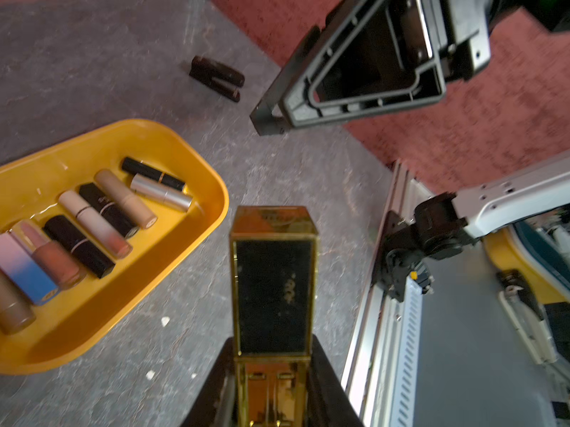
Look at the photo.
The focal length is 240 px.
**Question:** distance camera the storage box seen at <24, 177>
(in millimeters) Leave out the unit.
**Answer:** 213

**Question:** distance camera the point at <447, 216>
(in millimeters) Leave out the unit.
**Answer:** 400

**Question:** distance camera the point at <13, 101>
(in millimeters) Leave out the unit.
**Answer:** 284

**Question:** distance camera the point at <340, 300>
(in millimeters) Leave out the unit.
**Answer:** 404

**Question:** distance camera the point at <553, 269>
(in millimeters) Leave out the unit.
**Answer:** 659

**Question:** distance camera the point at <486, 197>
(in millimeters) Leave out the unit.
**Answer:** 367

